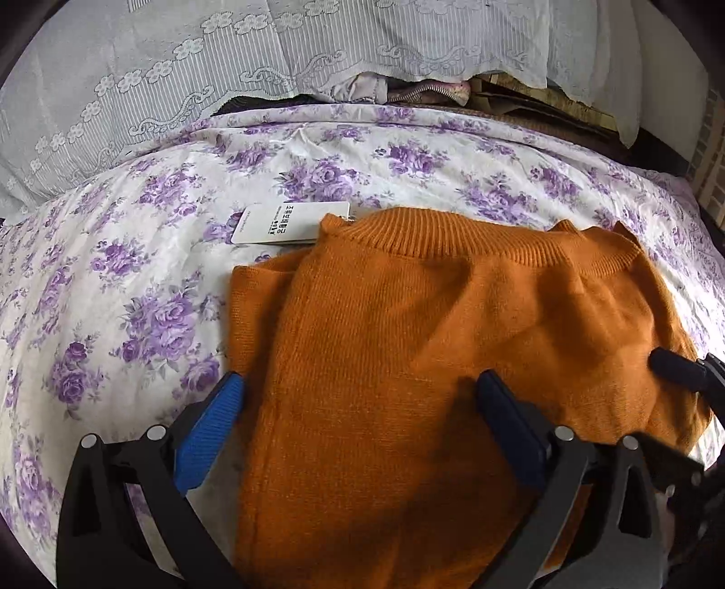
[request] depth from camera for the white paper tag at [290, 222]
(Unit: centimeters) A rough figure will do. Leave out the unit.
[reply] 19
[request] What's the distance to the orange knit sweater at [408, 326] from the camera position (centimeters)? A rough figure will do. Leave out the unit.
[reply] 12
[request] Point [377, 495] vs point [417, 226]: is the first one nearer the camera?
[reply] Yes.
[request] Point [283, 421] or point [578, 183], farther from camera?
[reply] point [578, 183]
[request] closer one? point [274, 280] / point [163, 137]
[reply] point [274, 280]
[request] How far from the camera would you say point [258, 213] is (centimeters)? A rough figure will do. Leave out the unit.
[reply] 20
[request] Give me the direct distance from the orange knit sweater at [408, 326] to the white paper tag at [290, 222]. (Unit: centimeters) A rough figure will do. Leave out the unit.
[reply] 12
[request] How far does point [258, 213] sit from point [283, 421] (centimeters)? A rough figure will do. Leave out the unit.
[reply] 17
